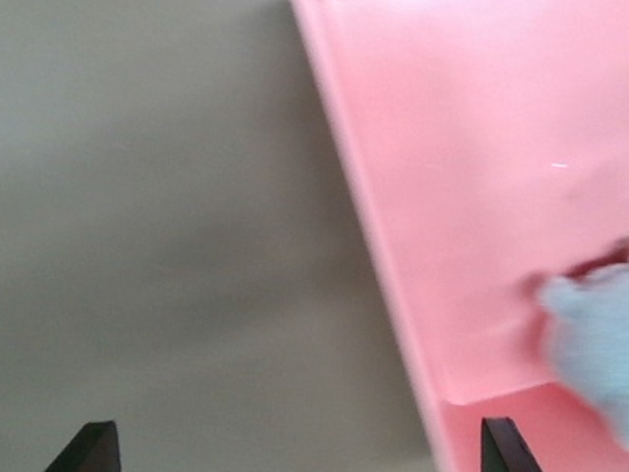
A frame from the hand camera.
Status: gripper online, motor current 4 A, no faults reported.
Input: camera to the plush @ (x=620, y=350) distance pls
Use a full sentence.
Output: From the viewpoint of this photo, the plush @ (x=620, y=350) is 0.349m away.
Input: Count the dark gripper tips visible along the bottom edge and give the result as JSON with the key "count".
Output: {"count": 2}
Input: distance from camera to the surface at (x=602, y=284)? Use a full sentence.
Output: Relative to the camera, the surface at (x=602, y=284) sits at a depth of 0.359m.
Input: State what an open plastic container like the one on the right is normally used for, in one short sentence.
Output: It is used for holding and organising small items.
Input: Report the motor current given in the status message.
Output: 4 A
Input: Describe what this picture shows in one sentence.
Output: A blurry view from above shows a pink plastic container with a fuzzy light blue object in it, resting on a grey surface, with two dark gripper tips at the bottom edge.
